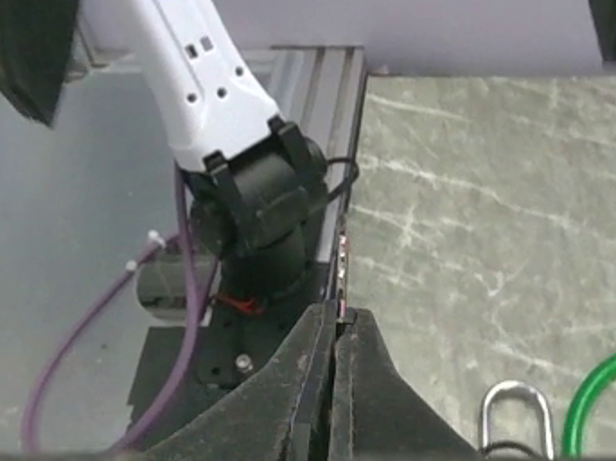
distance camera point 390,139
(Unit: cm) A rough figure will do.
70 centimeters
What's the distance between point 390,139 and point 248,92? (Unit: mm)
250 millimeters
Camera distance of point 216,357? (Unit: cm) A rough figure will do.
56 centimeters
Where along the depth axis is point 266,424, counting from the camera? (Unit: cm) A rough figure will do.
9 centimeters
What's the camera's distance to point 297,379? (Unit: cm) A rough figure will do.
10 centimeters
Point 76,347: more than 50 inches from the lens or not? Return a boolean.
false
